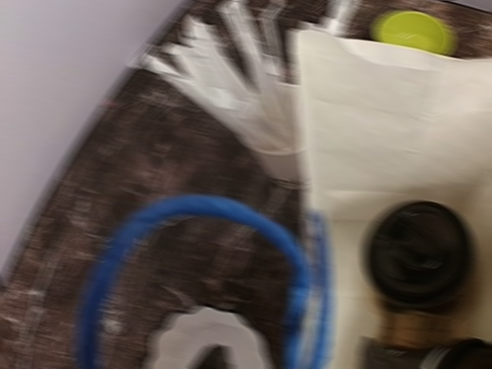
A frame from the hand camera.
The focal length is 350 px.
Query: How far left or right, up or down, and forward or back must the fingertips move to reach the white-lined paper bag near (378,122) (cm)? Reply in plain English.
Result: Head 5.3 cm right, 2.9 cm up and 14.5 cm forward.
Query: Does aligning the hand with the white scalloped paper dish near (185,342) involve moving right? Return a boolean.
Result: false
